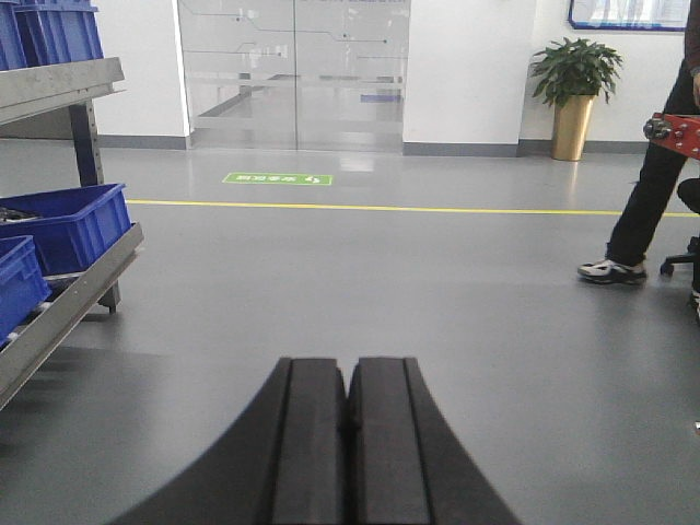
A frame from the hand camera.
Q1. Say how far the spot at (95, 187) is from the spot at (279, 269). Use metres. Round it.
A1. Somewhere around 0.8 m.

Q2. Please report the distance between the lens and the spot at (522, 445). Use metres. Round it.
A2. Roughly 1.4 m from the viewpoint.

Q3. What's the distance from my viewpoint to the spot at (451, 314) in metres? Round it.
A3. Close to 2.0 m.

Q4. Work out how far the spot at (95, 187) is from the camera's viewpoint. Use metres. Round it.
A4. 1.7 m from the camera.

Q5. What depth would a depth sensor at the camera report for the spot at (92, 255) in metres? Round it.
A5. 1.5 m.

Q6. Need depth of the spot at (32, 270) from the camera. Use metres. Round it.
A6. I'd estimate 1.3 m.

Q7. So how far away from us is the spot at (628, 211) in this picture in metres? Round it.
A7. Around 2.2 m.

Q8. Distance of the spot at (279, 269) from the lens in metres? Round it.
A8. I'd estimate 2.3 m.

